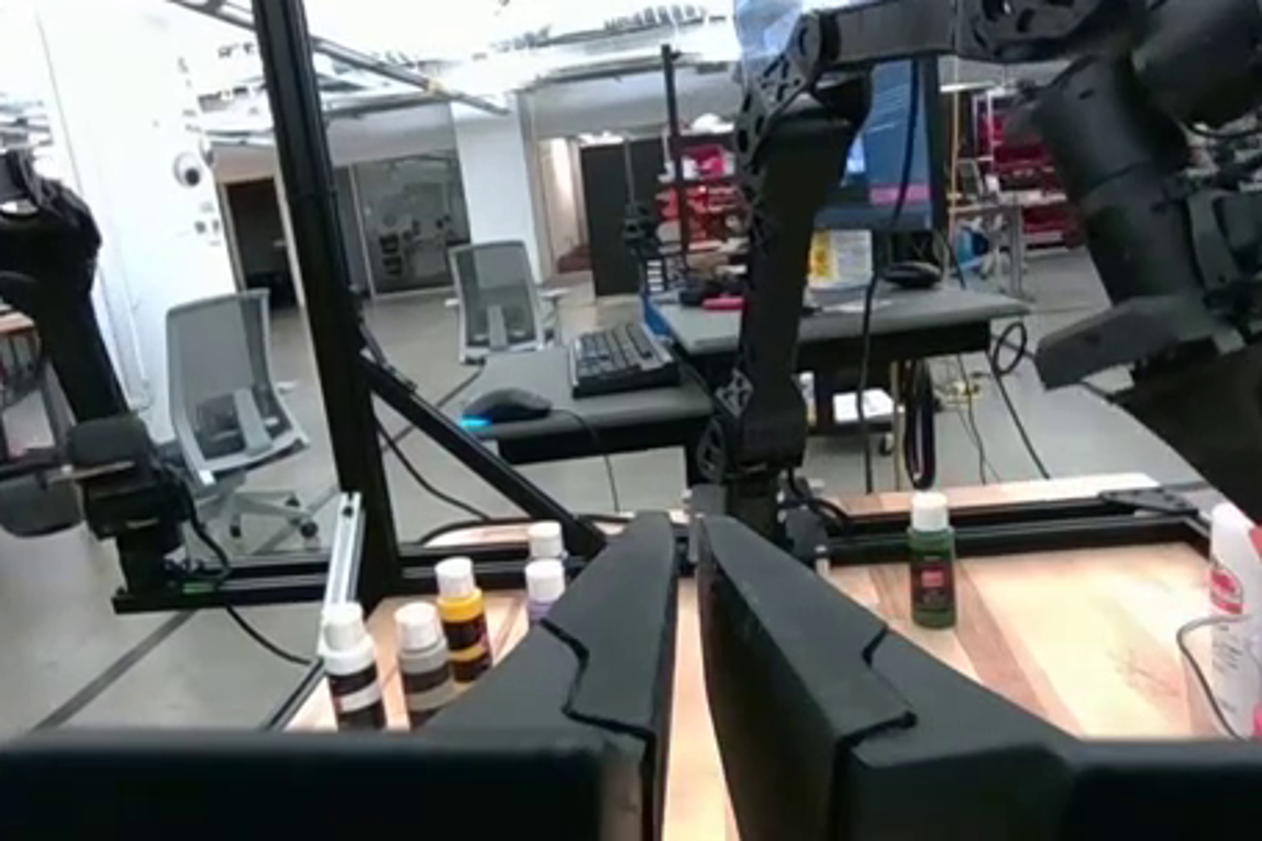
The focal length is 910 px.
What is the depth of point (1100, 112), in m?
0.389
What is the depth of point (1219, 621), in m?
0.521
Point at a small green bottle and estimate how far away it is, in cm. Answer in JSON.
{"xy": [931, 535], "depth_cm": 69.0}
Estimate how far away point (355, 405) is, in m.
0.839
